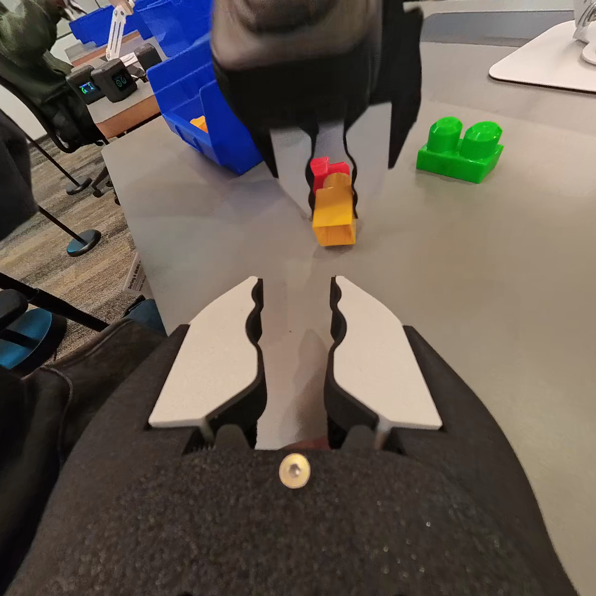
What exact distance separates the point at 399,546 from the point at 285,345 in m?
0.154

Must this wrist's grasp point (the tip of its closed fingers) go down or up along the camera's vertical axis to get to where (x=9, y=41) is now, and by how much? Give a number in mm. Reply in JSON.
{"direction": "up", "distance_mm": 1175}

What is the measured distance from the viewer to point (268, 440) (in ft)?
0.524

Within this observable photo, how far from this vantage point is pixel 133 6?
2.576 ft

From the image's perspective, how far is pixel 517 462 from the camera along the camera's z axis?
2.15 inches

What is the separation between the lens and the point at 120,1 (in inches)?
31.31

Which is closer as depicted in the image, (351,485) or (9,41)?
(351,485)

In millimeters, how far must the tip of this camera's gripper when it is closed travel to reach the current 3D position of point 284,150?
93

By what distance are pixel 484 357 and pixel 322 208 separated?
0.510 feet

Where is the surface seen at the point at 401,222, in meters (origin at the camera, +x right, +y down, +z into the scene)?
(0.095, -0.070, 0.231)

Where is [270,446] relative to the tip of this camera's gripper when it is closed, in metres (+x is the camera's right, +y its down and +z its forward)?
(-0.017, 0.103, 0.014)

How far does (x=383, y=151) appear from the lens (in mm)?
159

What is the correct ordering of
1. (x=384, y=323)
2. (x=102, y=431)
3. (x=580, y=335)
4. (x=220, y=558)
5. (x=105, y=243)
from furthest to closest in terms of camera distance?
(x=105, y=243) > (x=580, y=335) > (x=384, y=323) > (x=102, y=431) > (x=220, y=558)

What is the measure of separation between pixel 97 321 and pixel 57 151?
4.166m

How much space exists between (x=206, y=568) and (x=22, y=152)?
0.462 metres

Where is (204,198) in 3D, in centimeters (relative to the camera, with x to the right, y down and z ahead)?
(-12.5, -13.4, 33.6)

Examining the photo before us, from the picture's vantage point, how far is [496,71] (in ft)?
1.049

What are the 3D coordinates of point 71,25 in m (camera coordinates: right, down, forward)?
(-1.304, -1.564, 1.437)

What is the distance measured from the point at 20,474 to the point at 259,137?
12.48 inches

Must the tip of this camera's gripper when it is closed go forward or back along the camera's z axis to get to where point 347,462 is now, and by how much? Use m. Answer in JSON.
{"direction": "back", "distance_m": 0.093}

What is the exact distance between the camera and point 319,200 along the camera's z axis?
210 mm

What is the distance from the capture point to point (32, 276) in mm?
1725

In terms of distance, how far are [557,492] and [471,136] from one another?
25.1 centimetres

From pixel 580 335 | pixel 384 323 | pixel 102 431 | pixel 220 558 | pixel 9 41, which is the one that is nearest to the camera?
pixel 220 558

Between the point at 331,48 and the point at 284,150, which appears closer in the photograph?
the point at 331,48

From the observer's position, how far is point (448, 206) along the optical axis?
22.6cm
